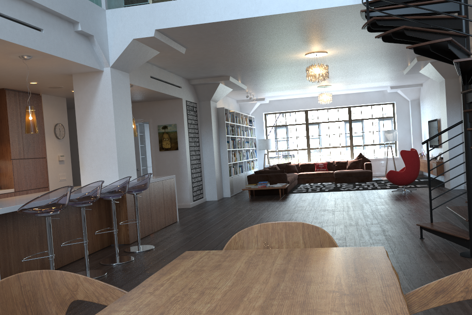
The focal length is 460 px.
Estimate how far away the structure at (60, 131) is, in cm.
874.3
